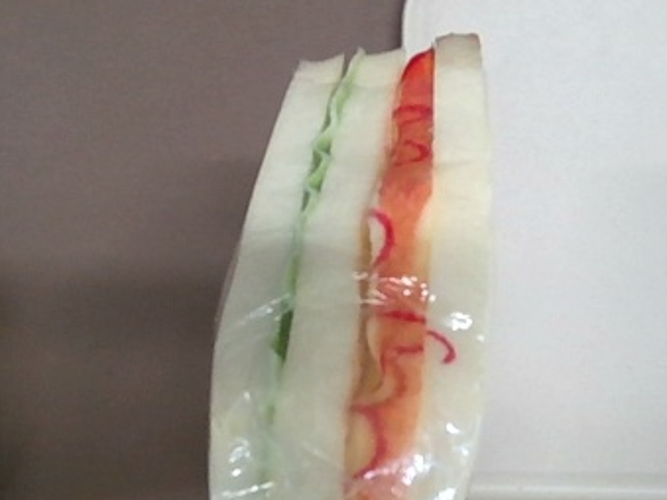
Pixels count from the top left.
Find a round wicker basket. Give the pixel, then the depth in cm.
not in frame
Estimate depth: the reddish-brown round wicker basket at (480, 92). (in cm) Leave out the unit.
no reddish-brown round wicker basket in view
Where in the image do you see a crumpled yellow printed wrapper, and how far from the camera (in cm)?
can't see any crumpled yellow printed wrapper
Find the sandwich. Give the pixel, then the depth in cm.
(361, 355), 13.7 cm
